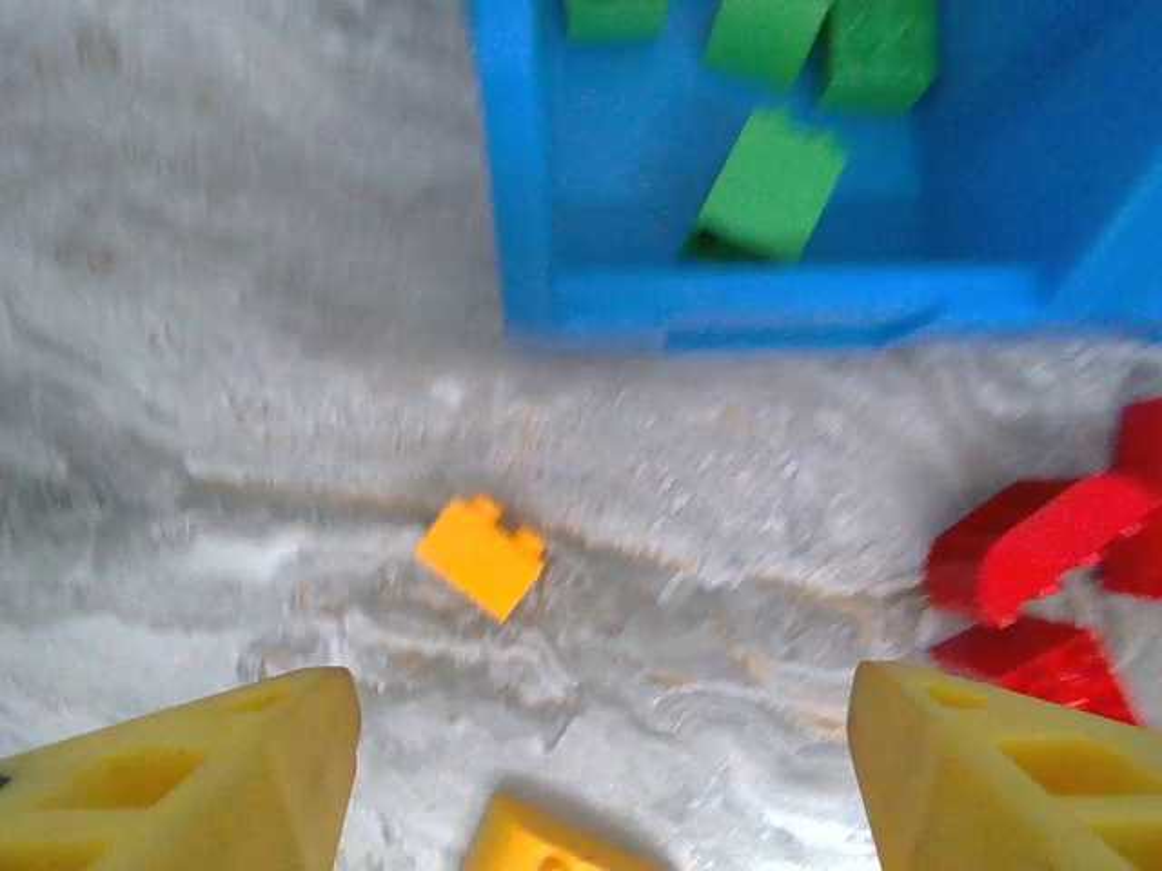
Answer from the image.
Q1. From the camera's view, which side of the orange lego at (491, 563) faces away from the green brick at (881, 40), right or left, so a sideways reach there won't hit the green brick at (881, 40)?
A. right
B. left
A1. B. left

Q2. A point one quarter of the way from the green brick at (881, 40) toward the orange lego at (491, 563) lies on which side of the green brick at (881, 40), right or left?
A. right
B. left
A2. B. left

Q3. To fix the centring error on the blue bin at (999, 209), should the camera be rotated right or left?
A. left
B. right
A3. B. right

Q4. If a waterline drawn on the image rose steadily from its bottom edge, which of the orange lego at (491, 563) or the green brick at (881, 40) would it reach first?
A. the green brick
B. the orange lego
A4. B. the orange lego

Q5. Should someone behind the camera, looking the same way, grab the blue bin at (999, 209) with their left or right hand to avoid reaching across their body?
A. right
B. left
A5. A. right

